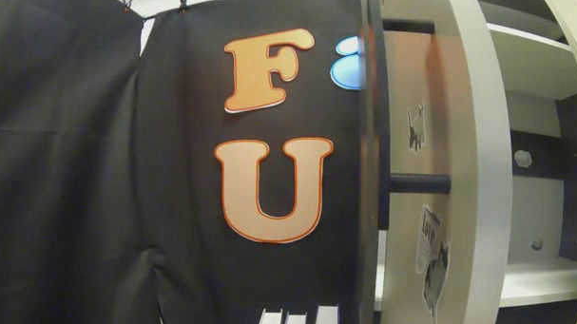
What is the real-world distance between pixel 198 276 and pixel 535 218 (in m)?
0.946

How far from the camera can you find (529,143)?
549mm

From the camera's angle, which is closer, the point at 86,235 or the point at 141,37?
the point at 86,235

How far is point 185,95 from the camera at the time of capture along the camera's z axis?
93.1 cm

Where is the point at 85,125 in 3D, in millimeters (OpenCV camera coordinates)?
(-547, -143, 689)

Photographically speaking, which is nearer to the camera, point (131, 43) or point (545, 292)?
point (545, 292)

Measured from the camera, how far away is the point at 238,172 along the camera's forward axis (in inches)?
33.80

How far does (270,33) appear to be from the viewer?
90.8 cm

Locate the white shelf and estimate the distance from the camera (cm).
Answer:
(548, 284), 30.4 cm

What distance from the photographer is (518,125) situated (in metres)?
0.563

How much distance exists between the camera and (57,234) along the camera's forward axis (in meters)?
0.558

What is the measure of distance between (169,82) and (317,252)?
0.771m

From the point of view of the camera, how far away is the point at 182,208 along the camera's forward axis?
86.9 centimetres

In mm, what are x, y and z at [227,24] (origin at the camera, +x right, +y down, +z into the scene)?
(-216, -555, 949)

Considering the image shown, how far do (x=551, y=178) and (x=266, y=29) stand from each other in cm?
94.1

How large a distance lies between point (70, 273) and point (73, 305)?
94 mm

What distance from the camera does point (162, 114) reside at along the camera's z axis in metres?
0.898

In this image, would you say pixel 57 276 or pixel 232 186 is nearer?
pixel 57 276
